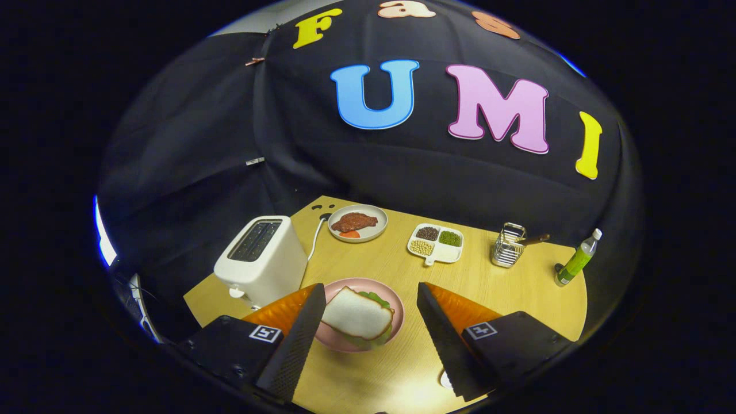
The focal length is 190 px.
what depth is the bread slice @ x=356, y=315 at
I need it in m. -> About 0.307 metres.
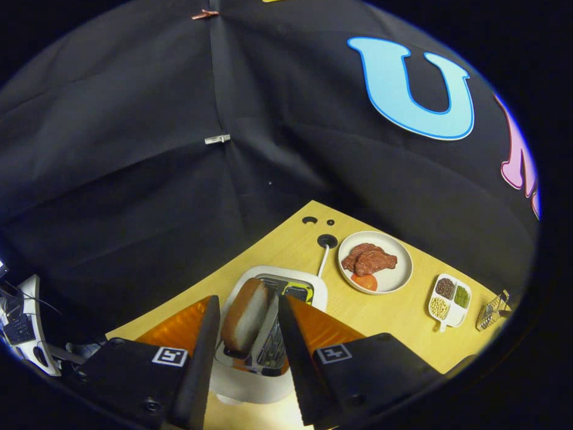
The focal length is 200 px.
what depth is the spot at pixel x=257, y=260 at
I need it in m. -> About 0.473 metres.
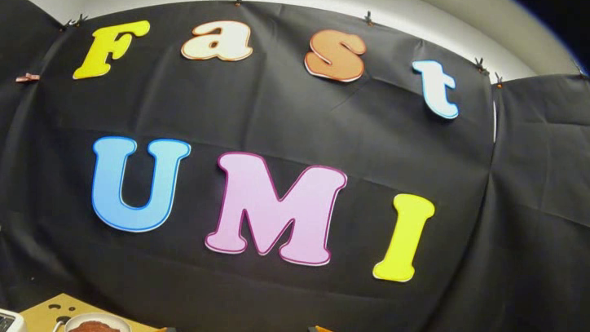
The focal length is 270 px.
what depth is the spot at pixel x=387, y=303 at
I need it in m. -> About 0.685 metres.
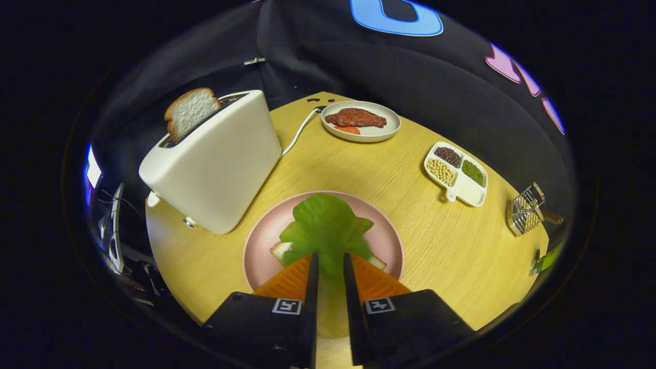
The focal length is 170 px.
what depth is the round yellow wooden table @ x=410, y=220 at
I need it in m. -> About 0.241 metres.
